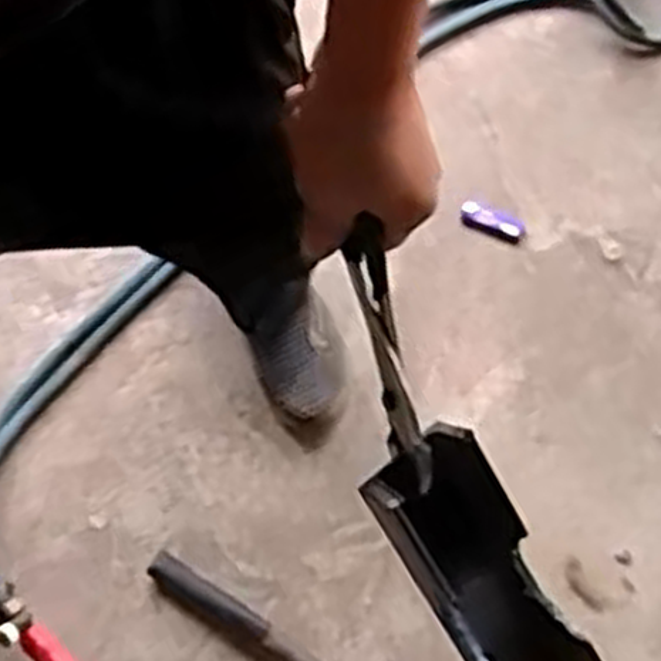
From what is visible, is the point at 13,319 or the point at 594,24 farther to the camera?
the point at 594,24

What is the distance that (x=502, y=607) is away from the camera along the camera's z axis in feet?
2.192

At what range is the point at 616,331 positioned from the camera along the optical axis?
1375mm

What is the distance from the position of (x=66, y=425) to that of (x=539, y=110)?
2.409 feet

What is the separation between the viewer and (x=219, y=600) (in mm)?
1244

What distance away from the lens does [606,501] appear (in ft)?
4.262

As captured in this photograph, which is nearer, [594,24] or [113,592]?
[113,592]

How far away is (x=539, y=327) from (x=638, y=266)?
152mm

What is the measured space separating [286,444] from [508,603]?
66.9 centimetres

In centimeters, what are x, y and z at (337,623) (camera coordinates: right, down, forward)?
(0.9, 31.5, 123.6)

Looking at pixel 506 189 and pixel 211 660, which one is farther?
pixel 506 189

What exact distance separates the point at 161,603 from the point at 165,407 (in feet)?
0.734

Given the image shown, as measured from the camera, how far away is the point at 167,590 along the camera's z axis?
1.258 metres

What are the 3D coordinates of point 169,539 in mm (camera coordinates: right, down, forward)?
(-178, 231, 1279)

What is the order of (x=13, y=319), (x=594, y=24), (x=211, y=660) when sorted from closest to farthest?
(x=211, y=660) < (x=13, y=319) < (x=594, y=24)

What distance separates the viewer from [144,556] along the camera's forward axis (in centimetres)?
127.4

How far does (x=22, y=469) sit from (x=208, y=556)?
242 mm

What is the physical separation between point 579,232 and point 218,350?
1.564ft

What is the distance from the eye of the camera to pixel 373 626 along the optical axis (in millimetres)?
1233

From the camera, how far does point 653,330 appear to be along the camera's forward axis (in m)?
1.369

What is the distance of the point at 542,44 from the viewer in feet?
5.013

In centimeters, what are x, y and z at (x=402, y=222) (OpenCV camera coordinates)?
(3.9, -5.8, 59.7)

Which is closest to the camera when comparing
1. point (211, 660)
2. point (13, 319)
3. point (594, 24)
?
point (211, 660)
